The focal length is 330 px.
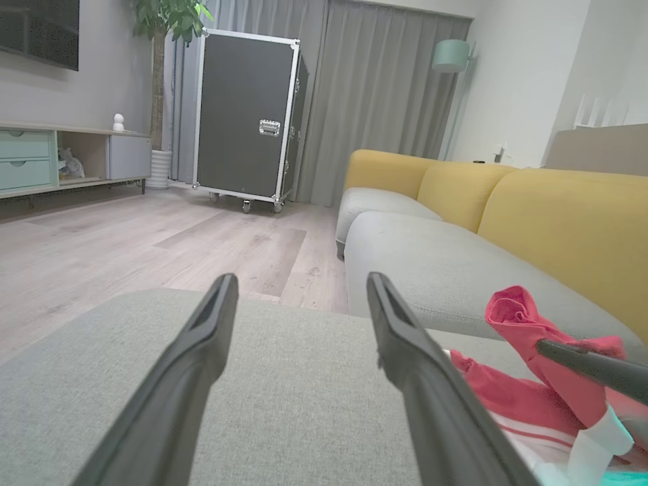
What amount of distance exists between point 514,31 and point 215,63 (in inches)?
82.39

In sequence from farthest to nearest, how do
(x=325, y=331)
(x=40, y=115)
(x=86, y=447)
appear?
(x=40, y=115), (x=325, y=331), (x=86, y=447)

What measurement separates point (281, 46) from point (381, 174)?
1208mm

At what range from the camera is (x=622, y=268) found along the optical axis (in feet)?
2.753

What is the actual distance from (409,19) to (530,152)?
2.155 m

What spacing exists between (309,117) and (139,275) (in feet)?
8.848

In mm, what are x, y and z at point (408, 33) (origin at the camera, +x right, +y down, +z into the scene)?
(812, -2023, 3291)

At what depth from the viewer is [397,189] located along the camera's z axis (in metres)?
2.798

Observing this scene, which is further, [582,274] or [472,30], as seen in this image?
[472,30]

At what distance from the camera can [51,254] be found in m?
1.296

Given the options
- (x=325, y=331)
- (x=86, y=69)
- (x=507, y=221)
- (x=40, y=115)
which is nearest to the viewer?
(x=325, y=331)

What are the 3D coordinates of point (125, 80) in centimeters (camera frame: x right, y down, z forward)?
(-167.7, -138.2, 269.5)

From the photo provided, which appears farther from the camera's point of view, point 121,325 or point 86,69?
point 86,69

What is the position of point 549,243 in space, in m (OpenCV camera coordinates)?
(0.743, 0.002, 1.129)

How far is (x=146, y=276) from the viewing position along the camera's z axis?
1270 mm

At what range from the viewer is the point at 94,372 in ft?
0.881

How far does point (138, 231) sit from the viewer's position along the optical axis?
5.808 ft

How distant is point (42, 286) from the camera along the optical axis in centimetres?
104.3

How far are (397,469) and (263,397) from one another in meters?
0.117

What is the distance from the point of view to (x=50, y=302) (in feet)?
3.172

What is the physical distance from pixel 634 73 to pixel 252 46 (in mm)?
2186

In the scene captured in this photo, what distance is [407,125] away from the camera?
3.483 metres

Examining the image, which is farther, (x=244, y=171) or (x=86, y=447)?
(x=244, y=171)
